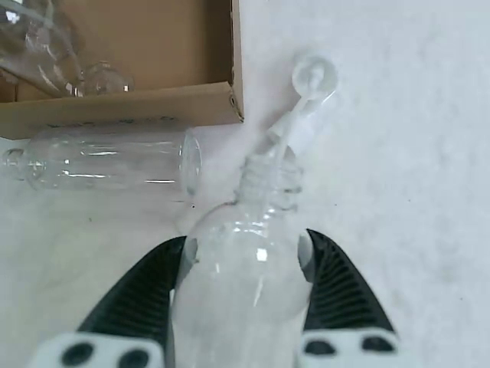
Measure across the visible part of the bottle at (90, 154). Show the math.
Real size ≈ 11.6 cm
Edge pixels: (15, 148), (200, 165)
Size in the image = √((200 - 15)² + (165 - 148)²) = 186 px
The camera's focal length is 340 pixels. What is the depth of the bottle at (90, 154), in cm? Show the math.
Depth = focal length · real size / size in the image = 340 · 11.6 / 186 = 21.2 cm
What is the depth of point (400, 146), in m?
0.198
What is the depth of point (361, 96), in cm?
20.3
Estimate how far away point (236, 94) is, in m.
0.174
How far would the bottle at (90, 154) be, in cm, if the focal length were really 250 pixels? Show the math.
Depth = focal length · real size / size in the image = 250 · 11.6 / 186 = 15.6 cm
